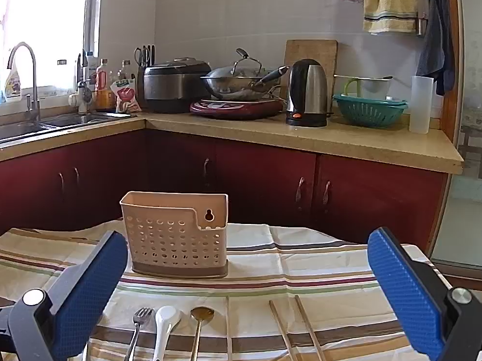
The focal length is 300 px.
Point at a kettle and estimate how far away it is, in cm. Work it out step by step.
Location: (307, 89)
Endpoints: (287, 92), (327, 93)
Size in the image = sqrt((327 - 287)^2 + (93 - 92)^2) = 40 px
Real size ≈ 13.9 cm
Distance from the camera = focal length * real size / size in the image = 300 * 13.9 / 40 = 104.2 cm
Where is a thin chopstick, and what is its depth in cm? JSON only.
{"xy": [272, 306], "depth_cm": 43.2}
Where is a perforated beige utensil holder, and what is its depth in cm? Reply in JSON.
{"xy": [175, 233], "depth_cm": 47.8}
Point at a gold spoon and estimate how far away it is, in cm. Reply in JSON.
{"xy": [202, 315], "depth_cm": 40.7}
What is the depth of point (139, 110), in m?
1.358
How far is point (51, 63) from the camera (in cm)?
131.8
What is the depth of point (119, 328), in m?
0.359
